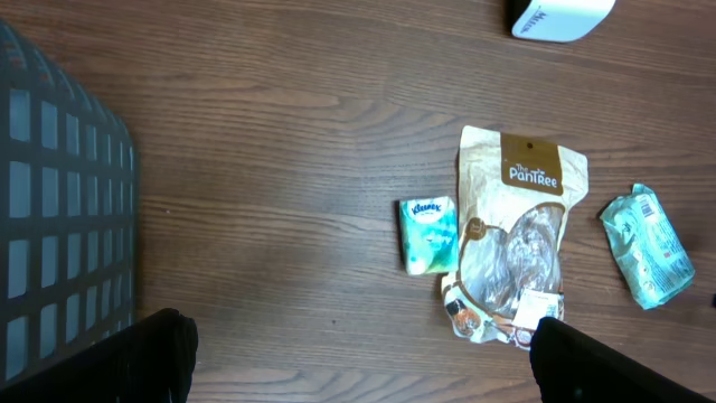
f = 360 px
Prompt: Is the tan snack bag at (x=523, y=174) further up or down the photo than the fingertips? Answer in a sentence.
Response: The tan snack bag at (x=523, y=174) is further up in the photo.

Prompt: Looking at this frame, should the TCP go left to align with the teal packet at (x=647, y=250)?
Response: nope

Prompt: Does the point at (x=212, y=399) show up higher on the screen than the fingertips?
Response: Nope.

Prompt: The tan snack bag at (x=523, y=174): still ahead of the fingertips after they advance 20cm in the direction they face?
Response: yep

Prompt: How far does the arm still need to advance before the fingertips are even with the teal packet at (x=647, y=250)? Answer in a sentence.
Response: Along the gripper's pointing direction, the teal packet at (x=647, y=250) lies ahead of the fingertips by 26.3cm.

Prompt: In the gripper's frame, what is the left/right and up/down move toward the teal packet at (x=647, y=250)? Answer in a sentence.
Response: In the tool frame, pointing the fingers straight at the teal packet at (x=647, y=250) calls for a shift of 31.6cm to the right and 15.0cm down.

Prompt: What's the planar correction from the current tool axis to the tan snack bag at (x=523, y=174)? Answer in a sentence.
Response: To center the tan snack bag at (x=523, y=174) on the tool axis, the gripper moves 17.1cm to the right and 6.9cm down.

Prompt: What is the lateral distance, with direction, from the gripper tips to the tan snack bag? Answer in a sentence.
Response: Taken left-right from the claw, the tan snack bag is located 17.1cm to the right.

